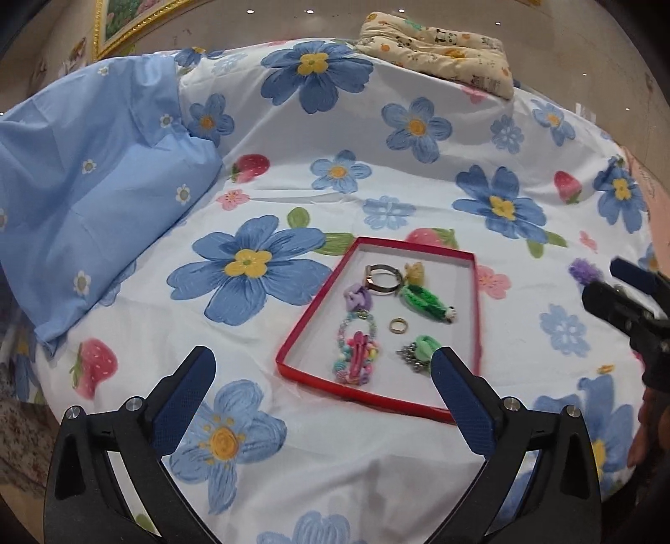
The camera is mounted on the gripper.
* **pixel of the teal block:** teal block not visible
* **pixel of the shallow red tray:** column 414, row 247
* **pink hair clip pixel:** column 361, row 349
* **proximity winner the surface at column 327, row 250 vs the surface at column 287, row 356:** the surface at column 287, row 356
